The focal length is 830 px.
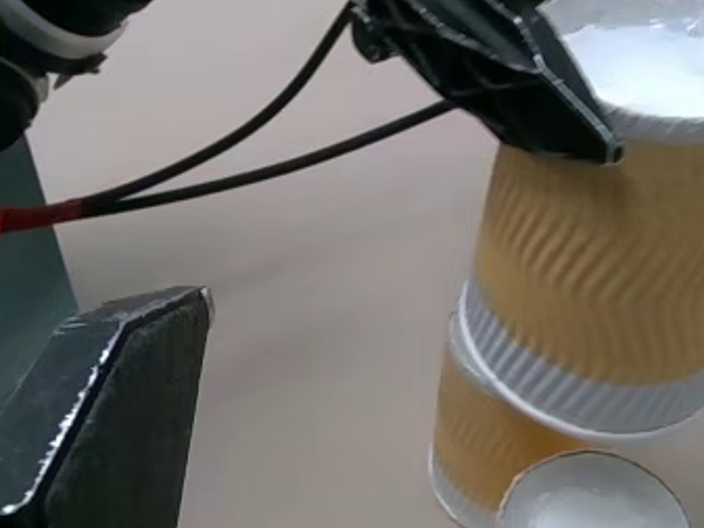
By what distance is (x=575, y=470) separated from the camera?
21.4 centimetres

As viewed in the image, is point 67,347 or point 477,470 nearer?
point 67,347

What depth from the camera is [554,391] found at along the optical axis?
192mm

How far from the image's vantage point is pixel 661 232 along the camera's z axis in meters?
0.158

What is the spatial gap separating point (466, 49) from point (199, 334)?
8.2 centimetres

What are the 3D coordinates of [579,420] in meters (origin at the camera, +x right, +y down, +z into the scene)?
(0.054, 0.037, 0.192)

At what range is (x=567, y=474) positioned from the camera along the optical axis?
21.4 cm

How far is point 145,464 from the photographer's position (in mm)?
76

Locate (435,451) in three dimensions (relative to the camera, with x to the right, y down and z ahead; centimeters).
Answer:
(3.1, 6.9, 29.9)

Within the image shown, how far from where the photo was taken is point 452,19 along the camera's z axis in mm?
158

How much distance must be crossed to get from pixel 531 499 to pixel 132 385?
0.523 ft

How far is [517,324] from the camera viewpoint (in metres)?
0.192

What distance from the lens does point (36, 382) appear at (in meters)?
0.069

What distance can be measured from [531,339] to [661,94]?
6.6 centimetres

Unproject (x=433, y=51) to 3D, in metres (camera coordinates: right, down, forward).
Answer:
(0.017, -0.043, 0.166)

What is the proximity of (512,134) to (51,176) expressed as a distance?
34.9 cm

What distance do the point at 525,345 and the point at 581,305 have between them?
0.021 meters

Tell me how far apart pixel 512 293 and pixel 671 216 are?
4.5cm

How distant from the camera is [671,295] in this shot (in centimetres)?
17.0
